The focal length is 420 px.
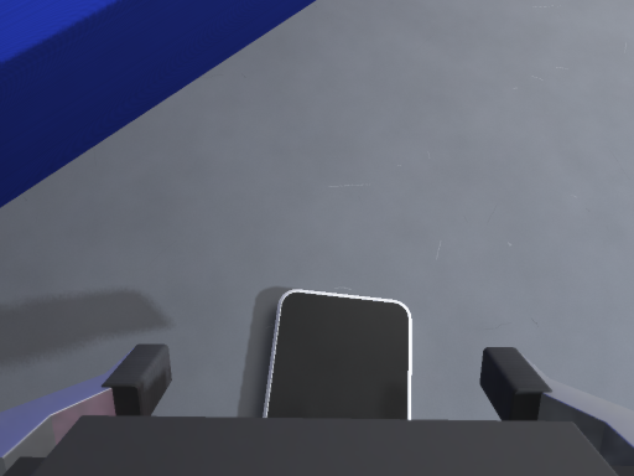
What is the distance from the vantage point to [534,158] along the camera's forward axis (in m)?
0.27

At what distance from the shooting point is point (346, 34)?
302 mm

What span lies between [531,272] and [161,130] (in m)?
0.23

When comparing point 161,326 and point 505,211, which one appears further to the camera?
point 505,211

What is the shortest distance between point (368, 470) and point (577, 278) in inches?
8.78

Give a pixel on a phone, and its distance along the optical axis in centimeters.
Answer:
(339,357), 20.5 centimeters

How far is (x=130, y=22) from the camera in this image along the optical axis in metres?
0.55

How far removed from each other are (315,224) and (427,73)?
0.14 meters

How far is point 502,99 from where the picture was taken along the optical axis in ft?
0.94

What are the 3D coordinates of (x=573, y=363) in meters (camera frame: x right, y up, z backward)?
(0.134, -0.065, -0.220)

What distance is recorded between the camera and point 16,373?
20.0 centimetres

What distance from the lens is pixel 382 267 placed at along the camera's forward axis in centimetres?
23.4

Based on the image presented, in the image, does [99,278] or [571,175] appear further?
[571,175]

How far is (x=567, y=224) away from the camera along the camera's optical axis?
0.25m

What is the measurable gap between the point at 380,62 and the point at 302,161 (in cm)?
9.9

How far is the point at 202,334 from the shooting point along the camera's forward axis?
8.39 inches

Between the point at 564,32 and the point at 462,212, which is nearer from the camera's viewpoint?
the point at 462,212

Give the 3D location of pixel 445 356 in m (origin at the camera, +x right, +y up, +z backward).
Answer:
(0.066, -0.061, -0.217)
